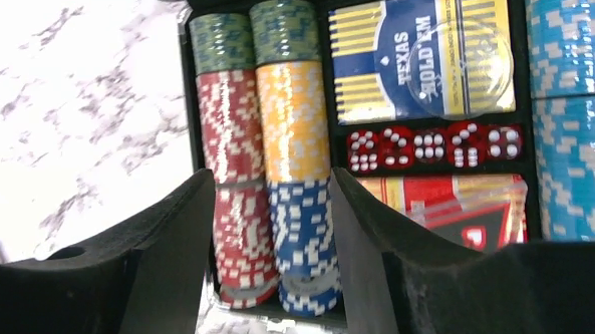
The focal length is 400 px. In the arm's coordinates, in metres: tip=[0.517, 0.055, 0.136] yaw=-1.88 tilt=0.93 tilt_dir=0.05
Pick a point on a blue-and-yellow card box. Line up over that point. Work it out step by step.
Blue-and-yellow card box: pixel (373, 35)
Going straight down, the gripper lands at: (343, 155)
Offset right in the picture ≈ 0.019 m
Offset up in the picture ≈ 0.066 m
Picture right, in the arm's axes = (cos(yaw), sin(yaw)) = (cos(-1.88), sin(-1.88)) = (-0.304, -0.953)
Picture up, in the arm's axes = (-sin(yaw), cos(yaw)) = (0.953, -0.304)
Move = offset right * picture right + offset up * picture up = 0.019 * (-0.304, -0.953) + 0.066 * (0.953, -0.304) = (0.057, -0.038) m
Goal = tip + move = (0.517, 0.055) + (0.057, -0.038) = (0.574, 0.017) m
Length of the move = sqrt(0.057^2 + (-0.038)^2) = 0.069 m
Lined up to begin with (within 0.02 m)? 0.069 >= 0.02, so no
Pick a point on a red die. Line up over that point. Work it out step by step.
Red die: pixel (362, 140)
Going straight down, the gripper lands at: (343, 155)
Offset right in the picture ≈ 0.011 m
Offset up in the picture ≈ 0.008 m
Picture right, in the arm's axes = (cos(yaw), sin(yaw)) = (cos(-1.88), sin(-1.88)) = (-0.304, -0.953)
Picture up, in the arm's axes = (-sin(yaw), cos(yaw)) = (0.953, -0.304)
Move = offset right * picture right + offset up * picture up = 0.011 * (-0.304, -0.953) + 0.008 * (0.953, -0.304) = (0.004, -0.013) m
Goal = tip + move = (0.517, 0.055) + (0.004, -0.013) = (0.521, 0.042) m
Length of the move = sqrt(0.004^2 + (-0.013)^2) = 0.014 m
Lined up to begin with (within 0.02 m)? 0.014 < 0.02, so yes
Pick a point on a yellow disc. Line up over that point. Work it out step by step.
Yellow disc: pixel (291, 85)
Going straight down, the gripper lands at: (343, 155)
Offset right in the picture ≈ -0.024 m
Offset up in the picture ≈ 0.040 m
Picture right, in the arm's axes = (cos(yaw), sin(yaw)) = (cos(-1.88), sin(-1.88)) = (-0.304, -0.953)
Picture up, in the arm's axes = (-sin(yaw), cos(yaw)) = (0.953, -0.304)
Move = offset right * picture right + offset up * picture up = -0.024 * (-0.304, -0.953) + 0.040 * (0.953, -0.304) = (0.045, 0.011) m
Goal = tip + move = (0.517, 0.055) + (0.045, 0.011) = (0.562, 0.066) m
Length of the move = sqrt(0.045^2 + 0.011^2) = 0.046 m
Lined up to begin with (within 0.02 m)? 0.046 >= 0.02, so no
